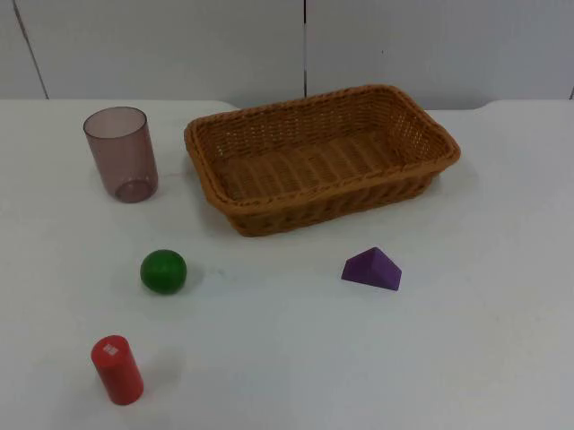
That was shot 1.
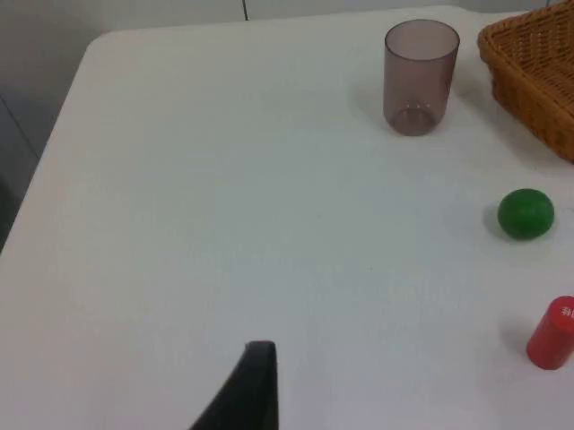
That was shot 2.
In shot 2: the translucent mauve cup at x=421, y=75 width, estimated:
6 centimetres
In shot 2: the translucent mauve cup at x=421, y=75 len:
11 centimetres
